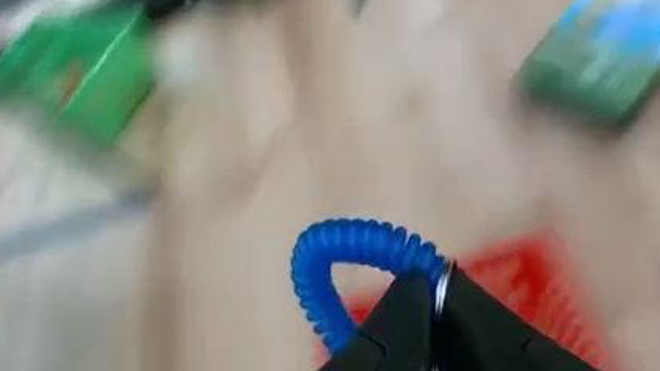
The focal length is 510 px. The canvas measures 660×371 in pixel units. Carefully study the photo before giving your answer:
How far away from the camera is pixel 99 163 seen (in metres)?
0.475

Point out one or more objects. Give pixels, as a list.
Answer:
- blue coiled band (353, 260)

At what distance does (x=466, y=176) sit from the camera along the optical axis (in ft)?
1.034

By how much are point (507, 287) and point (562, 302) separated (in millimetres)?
25

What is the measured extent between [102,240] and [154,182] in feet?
0.196

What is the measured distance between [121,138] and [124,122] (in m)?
0.015

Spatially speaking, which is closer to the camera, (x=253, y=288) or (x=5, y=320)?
(x=253, y=288)

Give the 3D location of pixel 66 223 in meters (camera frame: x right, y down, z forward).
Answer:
(-0.219, 0.032, 0.449)

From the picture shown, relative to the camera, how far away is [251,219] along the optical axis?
369mm

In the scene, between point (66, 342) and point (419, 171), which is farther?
point (66, 342)

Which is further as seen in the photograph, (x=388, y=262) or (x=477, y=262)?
(x=477, y=262)

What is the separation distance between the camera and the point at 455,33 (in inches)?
15.23

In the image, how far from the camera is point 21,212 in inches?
19.01

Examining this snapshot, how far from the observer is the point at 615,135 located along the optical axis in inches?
11.34

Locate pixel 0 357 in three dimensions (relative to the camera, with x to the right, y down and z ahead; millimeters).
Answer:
(-242, 128, 396)

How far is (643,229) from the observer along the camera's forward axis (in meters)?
0.253

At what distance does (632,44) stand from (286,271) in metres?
0.254

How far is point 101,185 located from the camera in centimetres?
45.7
